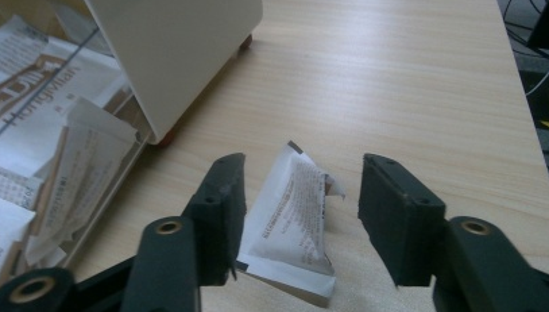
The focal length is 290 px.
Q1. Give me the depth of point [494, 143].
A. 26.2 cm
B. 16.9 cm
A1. B. 16.9 cm

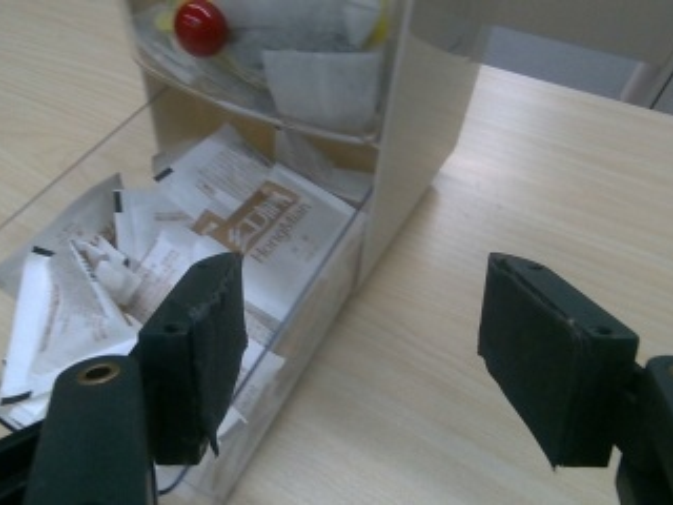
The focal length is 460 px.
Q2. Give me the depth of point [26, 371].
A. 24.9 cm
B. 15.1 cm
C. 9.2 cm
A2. B. 15.1 cm

